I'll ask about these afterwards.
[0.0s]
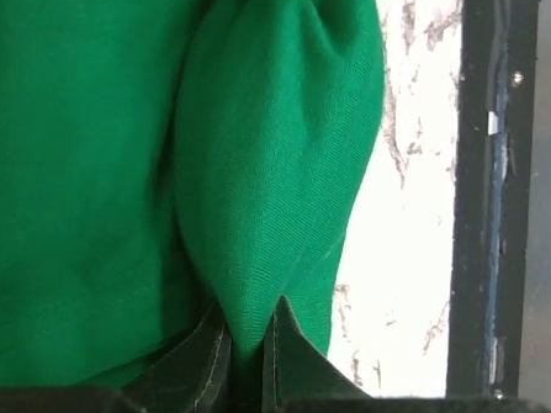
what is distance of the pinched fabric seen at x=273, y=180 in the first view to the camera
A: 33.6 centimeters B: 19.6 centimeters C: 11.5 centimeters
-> C
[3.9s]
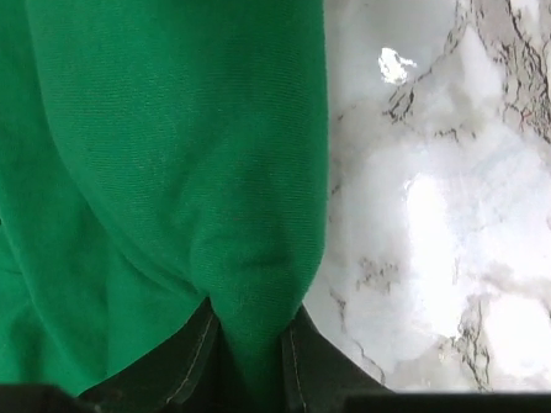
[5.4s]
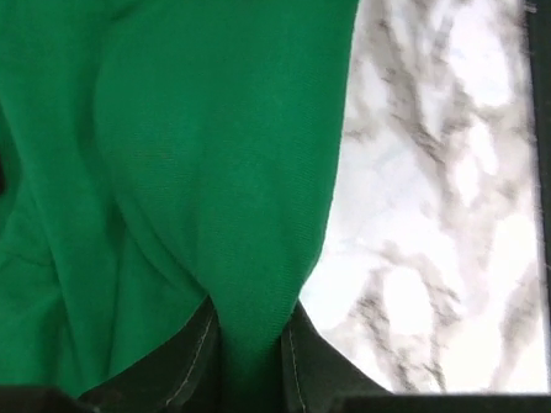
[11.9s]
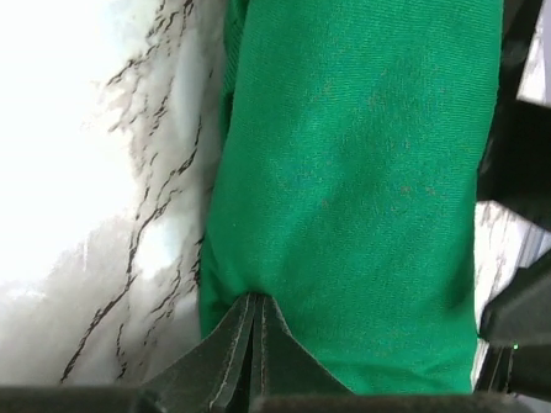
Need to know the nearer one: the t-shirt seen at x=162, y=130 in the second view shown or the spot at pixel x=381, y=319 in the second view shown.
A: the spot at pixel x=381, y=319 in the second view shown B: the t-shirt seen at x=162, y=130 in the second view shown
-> B
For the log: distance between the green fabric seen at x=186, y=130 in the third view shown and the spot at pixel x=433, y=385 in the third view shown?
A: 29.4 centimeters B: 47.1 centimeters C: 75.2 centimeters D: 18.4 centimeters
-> D
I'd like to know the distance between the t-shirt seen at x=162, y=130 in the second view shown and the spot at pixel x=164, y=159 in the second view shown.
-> 0.7 centimeters
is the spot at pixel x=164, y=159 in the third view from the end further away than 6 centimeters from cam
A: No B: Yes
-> B
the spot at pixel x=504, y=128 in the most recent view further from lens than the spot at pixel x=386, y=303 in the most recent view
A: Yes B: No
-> A
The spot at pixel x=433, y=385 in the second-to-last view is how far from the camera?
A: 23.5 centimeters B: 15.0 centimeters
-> A
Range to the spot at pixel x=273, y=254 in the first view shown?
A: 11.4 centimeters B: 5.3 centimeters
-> A
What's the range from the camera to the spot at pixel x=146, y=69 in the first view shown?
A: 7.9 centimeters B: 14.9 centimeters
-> B
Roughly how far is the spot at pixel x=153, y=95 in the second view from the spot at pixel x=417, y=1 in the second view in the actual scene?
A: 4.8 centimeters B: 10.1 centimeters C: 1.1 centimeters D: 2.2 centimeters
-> B
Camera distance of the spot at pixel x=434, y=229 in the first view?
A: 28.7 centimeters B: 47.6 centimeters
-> A
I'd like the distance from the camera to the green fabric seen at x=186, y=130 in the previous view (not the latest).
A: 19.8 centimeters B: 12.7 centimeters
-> B
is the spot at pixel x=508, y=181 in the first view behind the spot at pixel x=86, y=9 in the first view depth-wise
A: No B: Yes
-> B
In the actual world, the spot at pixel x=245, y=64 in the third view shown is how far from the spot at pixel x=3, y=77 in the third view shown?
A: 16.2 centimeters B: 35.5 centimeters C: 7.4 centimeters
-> C
